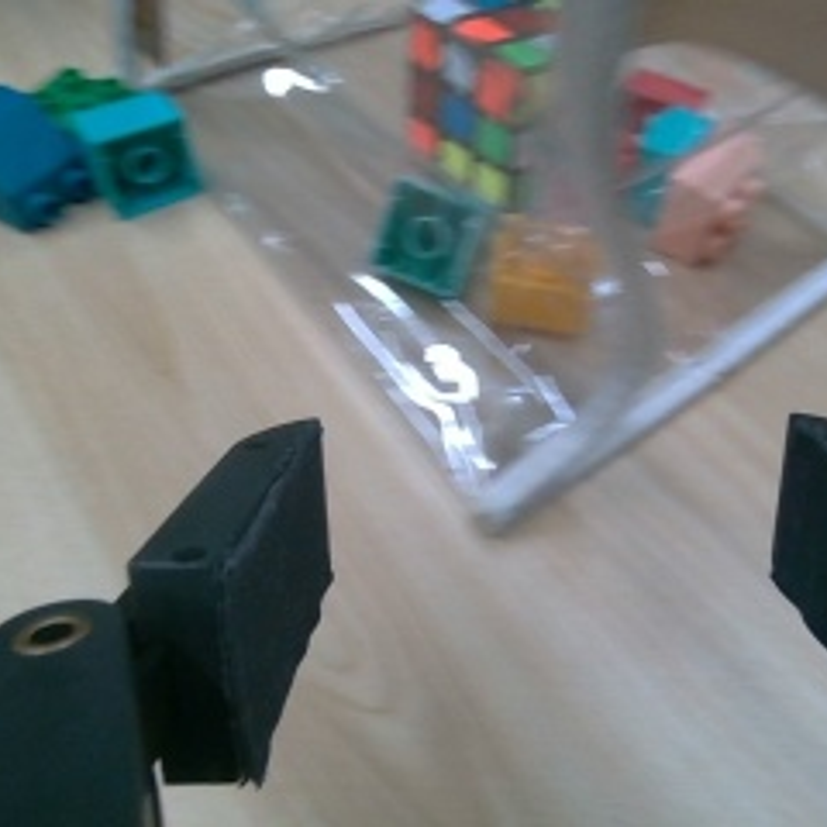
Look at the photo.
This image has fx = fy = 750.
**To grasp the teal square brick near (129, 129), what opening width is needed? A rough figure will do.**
3 centimetres

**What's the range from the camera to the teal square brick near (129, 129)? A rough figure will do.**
24 centimetres

